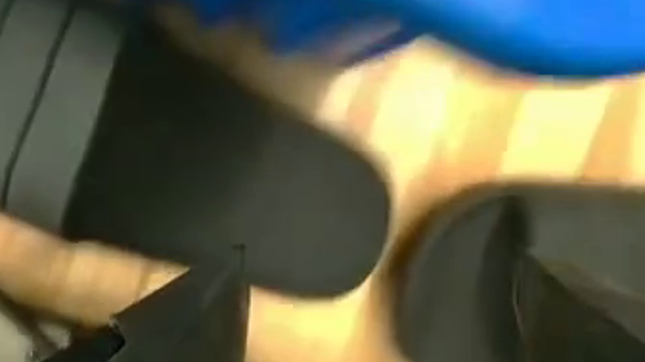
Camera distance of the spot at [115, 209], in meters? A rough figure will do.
0.24 m
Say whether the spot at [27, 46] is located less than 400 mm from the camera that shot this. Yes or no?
Yes
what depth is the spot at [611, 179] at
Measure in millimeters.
325 mm
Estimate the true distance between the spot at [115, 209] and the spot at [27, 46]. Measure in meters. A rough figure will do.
0.07 m
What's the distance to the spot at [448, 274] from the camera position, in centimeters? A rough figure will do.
30 cm
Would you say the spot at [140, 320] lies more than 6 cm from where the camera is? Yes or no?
Yes
